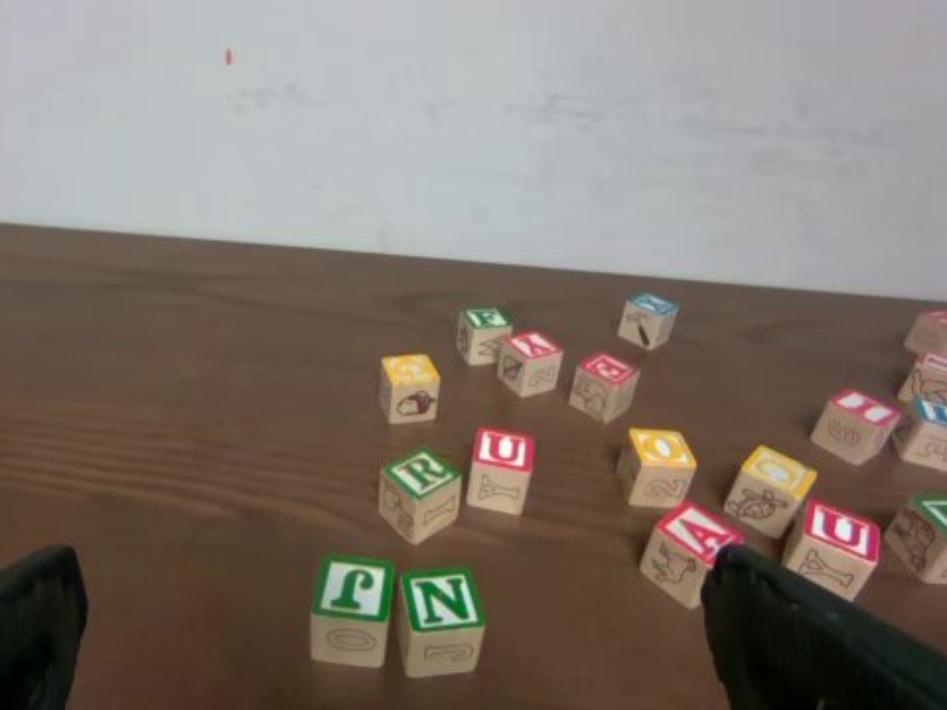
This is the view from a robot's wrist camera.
Turned upside down by a half turn, would the image show the red-faced cube at column 833, row 541 in its right half?
A. no B. yes

A.

Should a planner that only sees the right half of the picture be able to grasp the red-faced cube at column 833, row 541?
A. yes B. no

A.

